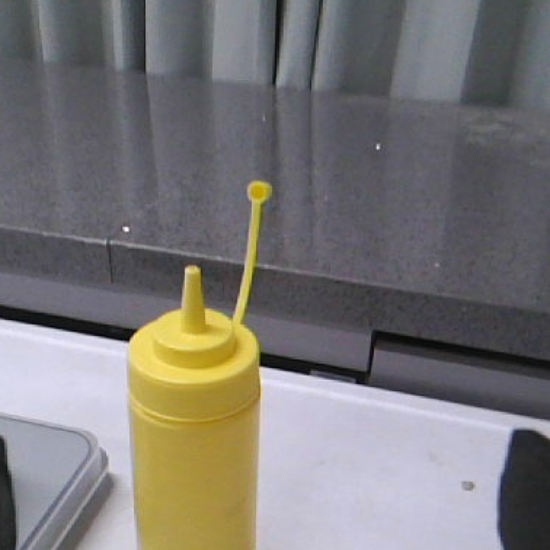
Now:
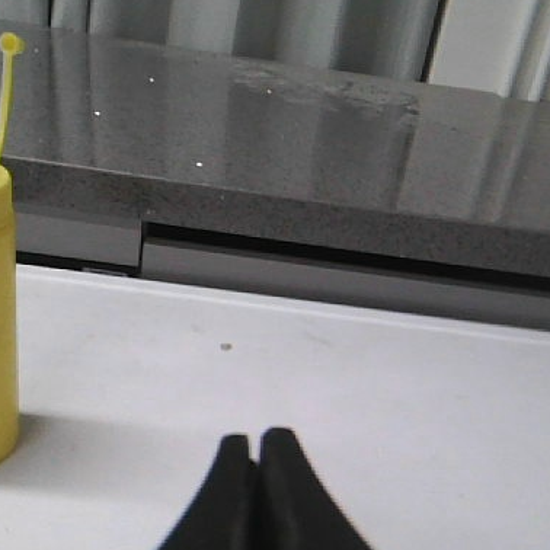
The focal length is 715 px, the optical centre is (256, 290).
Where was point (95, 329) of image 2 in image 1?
[325, 451]
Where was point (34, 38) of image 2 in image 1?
[260, 105]
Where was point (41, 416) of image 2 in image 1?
out of view
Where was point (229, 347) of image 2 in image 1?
[471, 486]
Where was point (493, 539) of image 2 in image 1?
out of view
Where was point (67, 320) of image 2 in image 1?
[297, 438]
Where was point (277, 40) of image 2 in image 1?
[514, 79]
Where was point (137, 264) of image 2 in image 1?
[366, 369]
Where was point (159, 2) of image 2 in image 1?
[384, 52]
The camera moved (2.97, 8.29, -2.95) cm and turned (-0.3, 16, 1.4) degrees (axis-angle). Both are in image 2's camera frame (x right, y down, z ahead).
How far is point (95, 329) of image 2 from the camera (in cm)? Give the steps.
In image 1: (325, 451)
Lens distortion: small
Corrected for the turn = (325, 451) rotated by (0.3, -16, -1.4) degrees = (128, 450)
Shift in y = 450 - 329 = 121 px
Pixels from centre = 450 - 290 = 160 px
Depth = (focal length × move down - pixels from centre × move ahead) / shift = (715 × 8.29 - 160 × (-2.95)) / 121 = (5927.35 - (-472)) / 121 = 6399.35 / 121 = 52.9 cm
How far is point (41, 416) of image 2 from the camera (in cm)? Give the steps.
In image 1: out of view, so can't triangulate
Estimated depth ≈ 43.8 cm
